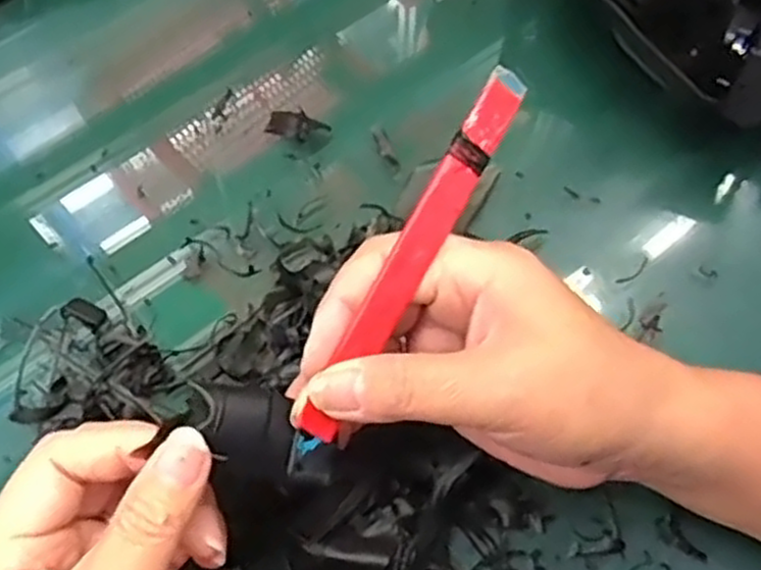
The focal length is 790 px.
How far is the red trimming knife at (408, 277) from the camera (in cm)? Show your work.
Edge pixels: (515, 74), (310, 436)
Physical size parallel to the image plane ≈ 13.9 cm
Size in pixels = sqrt((515 - 310)^2 + (436 - 74)^2) = 416 px
Depth = focal length * physical size / size in pixels = 790 * 13.9 / 416 = 26.4 cm
